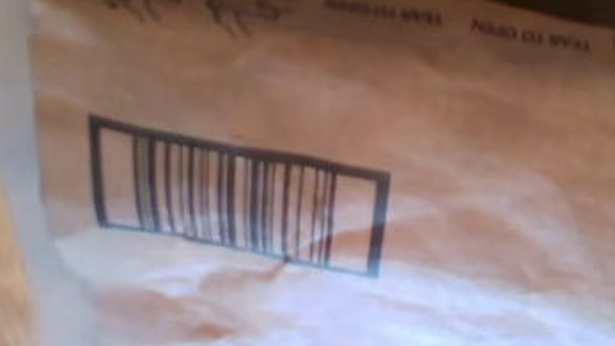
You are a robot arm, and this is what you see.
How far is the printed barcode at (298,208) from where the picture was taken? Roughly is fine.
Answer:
26 centimeters
